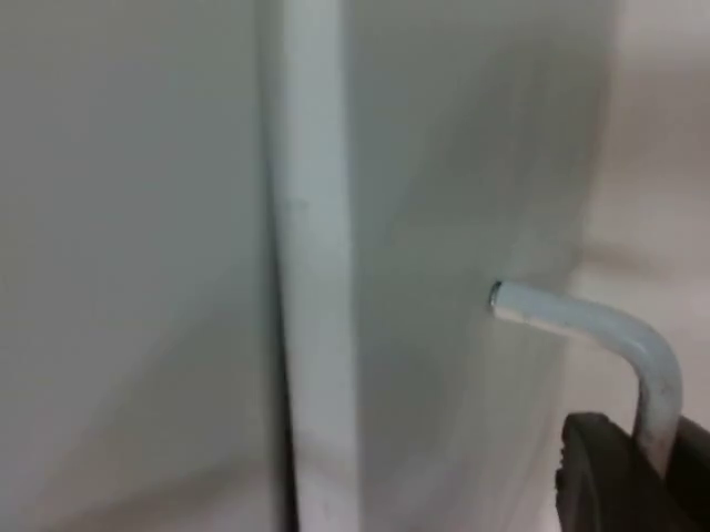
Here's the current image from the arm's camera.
(1) what depth is point (x=610, y=438) at
Give it in metres.
Solution: 0.106 meters
(2) Point (x=651, y=98) is how far from the camera? Give it in metres.
Solution: 0.133 meters
(3) If you measured straight from point (x=672, y=449) to point (x=683, y=505) with a ruler, what would you get? Give it in metres.
Solution: 0.009 meters
